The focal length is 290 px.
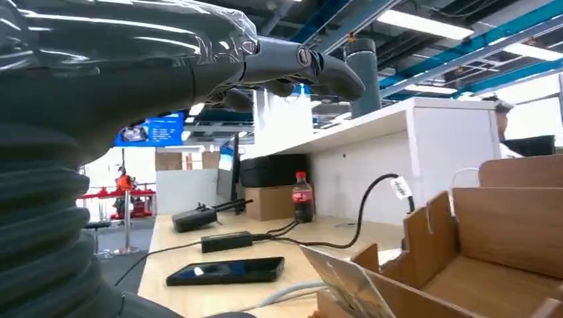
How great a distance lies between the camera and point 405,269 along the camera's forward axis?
7.47 inches

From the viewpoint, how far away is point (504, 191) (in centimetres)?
17.5

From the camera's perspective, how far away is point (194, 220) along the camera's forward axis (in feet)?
2.944

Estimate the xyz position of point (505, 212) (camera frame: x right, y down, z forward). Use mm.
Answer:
(137, 33, 175)

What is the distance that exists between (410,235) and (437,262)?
28mm

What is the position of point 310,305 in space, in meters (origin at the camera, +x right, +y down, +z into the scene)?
(0.026, 0.154, 0.302)

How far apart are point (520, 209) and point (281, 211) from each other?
84.0cm

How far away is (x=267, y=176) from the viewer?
3.261ft

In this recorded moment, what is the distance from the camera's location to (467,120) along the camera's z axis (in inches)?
18.77

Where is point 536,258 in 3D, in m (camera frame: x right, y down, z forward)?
(0.145, 0.056, 0.162)

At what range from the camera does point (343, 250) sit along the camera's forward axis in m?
0.505

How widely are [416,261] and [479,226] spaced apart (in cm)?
4.8

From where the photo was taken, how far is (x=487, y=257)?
0.614 ft

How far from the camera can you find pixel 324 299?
15.5 centimetres

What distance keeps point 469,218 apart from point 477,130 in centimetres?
35.9

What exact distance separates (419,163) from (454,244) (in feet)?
0.775

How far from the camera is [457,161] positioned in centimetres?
45.5
